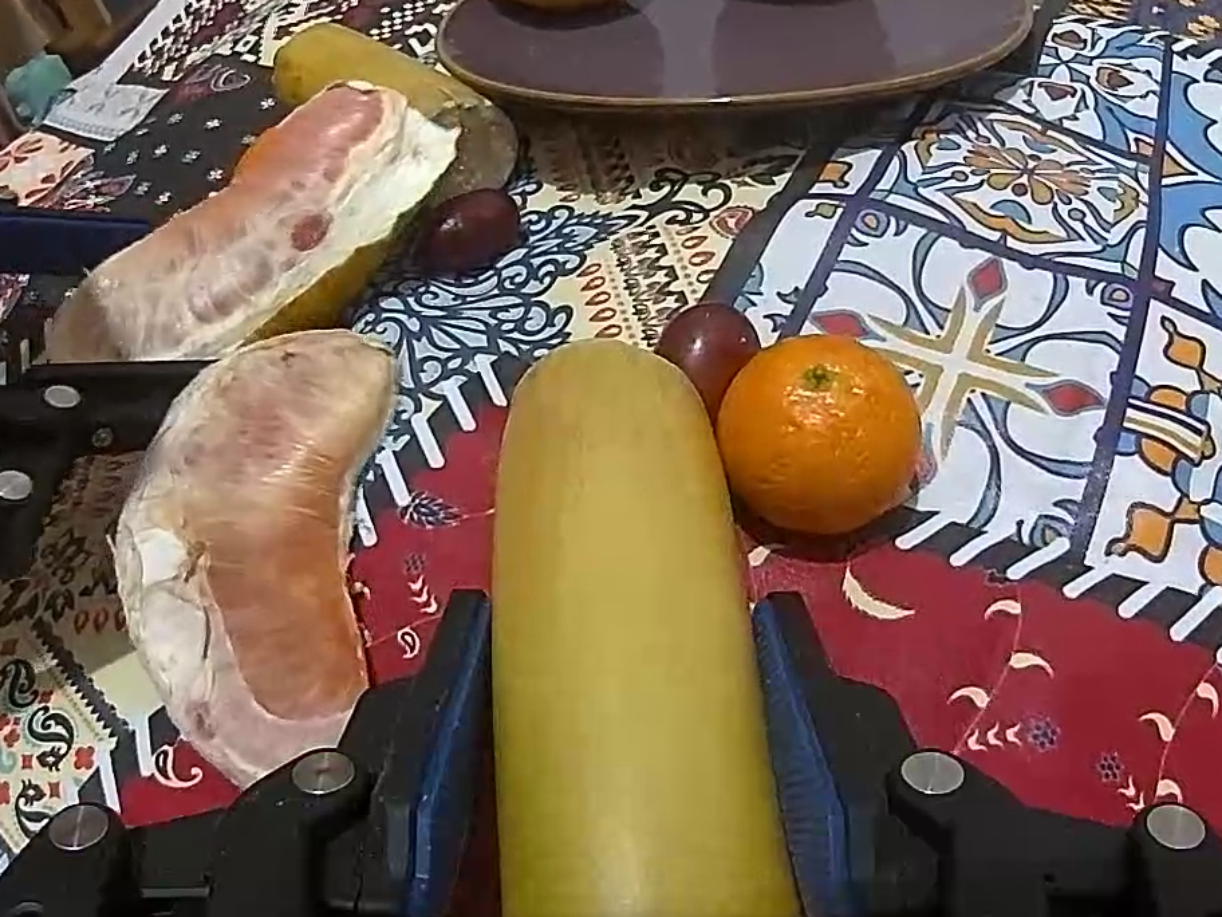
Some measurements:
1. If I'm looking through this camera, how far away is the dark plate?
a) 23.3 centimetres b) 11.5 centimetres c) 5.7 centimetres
a
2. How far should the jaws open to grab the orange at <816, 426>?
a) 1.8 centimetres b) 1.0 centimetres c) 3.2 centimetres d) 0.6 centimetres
c
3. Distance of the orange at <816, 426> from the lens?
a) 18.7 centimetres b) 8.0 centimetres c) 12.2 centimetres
c
